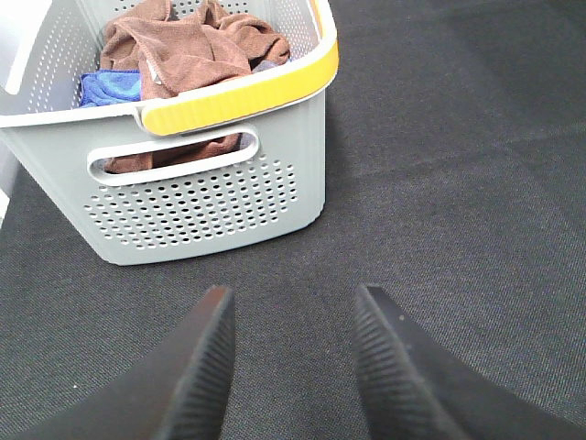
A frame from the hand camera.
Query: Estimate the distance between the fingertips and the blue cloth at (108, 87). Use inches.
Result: 17.6 in
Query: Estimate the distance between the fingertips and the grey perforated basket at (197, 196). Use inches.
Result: 10.0 in
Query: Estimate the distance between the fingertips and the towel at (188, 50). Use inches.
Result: 17.6 in
